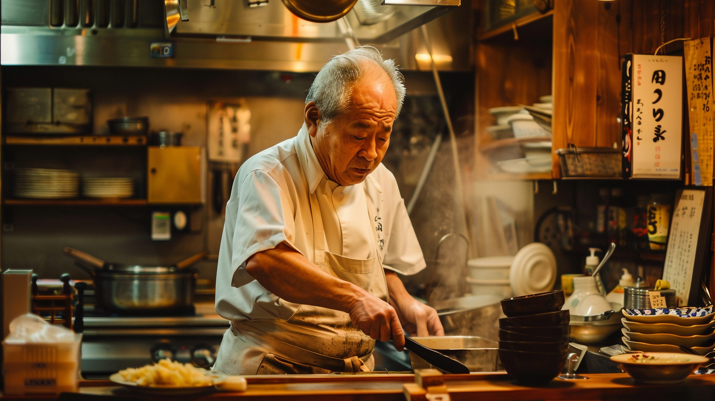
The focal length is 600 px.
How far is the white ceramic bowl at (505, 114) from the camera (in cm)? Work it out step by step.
Edges: (488, 111), (523, 108)
Real size ~ 18.7 cm
Apparent size = sqrt((523 - 488)**2 + (111 - 108)**2) = 35 px
Depth = focal length * real size / apparent size = 600 * 18.7 / 35 = 320.6 cm
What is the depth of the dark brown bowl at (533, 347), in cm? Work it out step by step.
Edges: (498, 346), (568, 347)
Real size ~ 15.8 cm
Apparent size = sqrt((568 - 498)**2 + (347 - 346)**2) = 70 px
Depth = focal length * real size / apparent size = 600 * 15.8 / 70 = 135.4 cm
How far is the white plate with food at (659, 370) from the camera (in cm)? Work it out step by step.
Edges: (610, 359), (708, 359)
Real size ~ 23.4 cm
Apparent size = 708 - 610 = 98 px
Depth = focal length * real size / apparent size = 600 * 23.4 / 98 = 143.3 cm
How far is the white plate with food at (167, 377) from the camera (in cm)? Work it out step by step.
Edges: (109, 377), (212, 377)
Real size ~ 21.5 cm
Apparent size = 212 - 109 = 103 px
Depth = focal length * real size / apparent size = 600 * 21.5 / 103 = 125.2 cm
